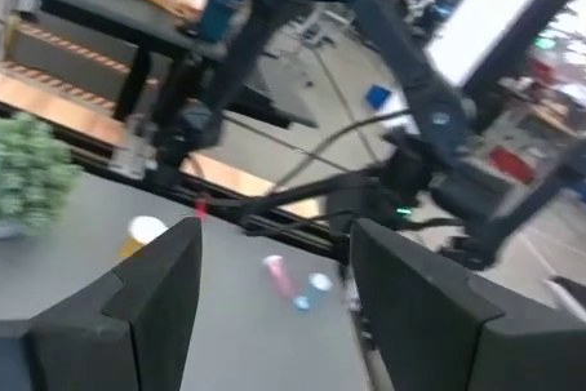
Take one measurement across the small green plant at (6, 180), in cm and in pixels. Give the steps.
Real size ≈ 12.8 cm
Endpoints: (1, 224), (16, 114)
Size in the image = √((16 − 1)² + (224 − 114)²) = 111 px
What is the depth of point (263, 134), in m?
3.104
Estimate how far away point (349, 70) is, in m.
5.284
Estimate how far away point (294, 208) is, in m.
0.852
